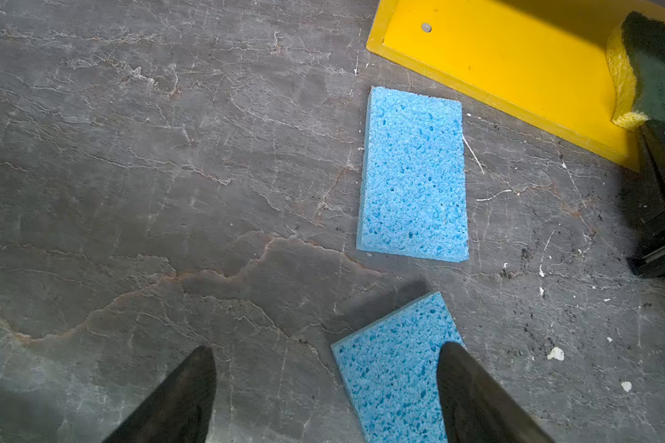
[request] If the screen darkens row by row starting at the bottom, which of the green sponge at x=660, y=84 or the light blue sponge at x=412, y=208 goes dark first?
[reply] The light blue sponge.
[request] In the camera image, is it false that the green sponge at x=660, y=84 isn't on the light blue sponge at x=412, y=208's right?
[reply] Yes.
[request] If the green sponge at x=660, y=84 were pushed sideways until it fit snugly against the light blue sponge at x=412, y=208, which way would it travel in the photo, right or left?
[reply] Left.
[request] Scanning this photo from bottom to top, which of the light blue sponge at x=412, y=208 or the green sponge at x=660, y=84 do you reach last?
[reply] The green sponge.
